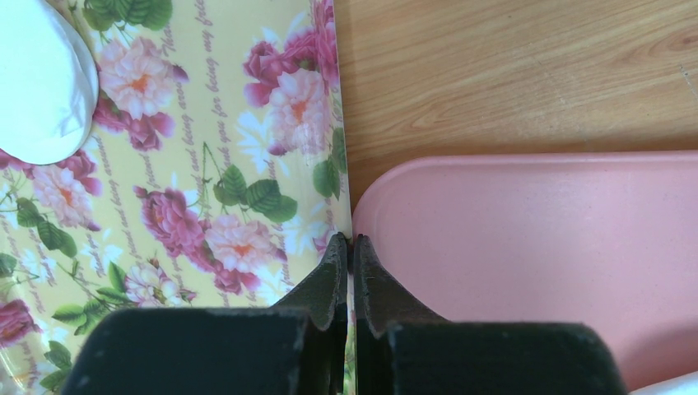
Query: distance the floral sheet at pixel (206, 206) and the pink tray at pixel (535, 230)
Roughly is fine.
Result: 143 mm.
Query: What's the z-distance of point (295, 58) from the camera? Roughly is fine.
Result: 135 mm.
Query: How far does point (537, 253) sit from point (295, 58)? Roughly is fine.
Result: 127 mm.
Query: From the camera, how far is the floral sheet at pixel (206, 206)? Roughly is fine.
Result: 161 mm.
